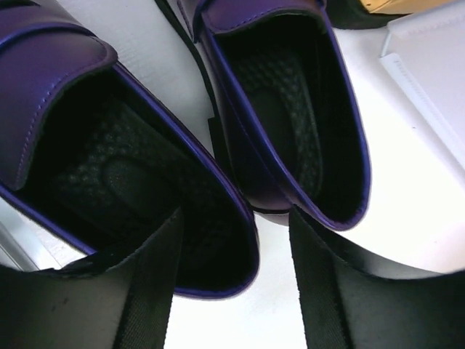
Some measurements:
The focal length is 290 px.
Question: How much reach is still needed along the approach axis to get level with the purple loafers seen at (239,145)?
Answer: 4.2 cm

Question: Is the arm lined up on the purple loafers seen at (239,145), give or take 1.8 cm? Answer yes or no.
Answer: yes

